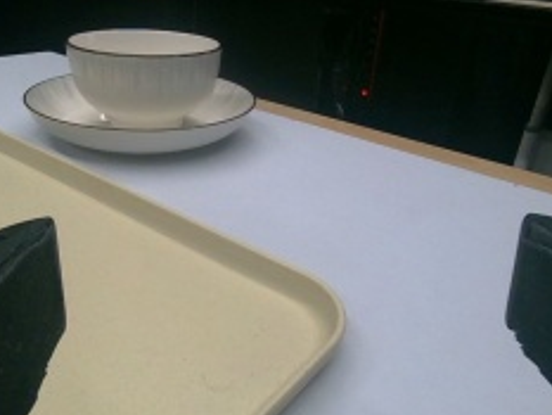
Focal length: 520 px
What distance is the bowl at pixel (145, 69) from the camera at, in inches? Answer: 13.6
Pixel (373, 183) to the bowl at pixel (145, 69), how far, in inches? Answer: 6.9
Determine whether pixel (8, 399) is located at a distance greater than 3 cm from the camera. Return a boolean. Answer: true
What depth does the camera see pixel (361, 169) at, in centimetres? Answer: 38.9
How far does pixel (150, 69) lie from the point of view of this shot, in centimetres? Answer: 34.5
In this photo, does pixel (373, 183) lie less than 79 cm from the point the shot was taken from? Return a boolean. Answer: true
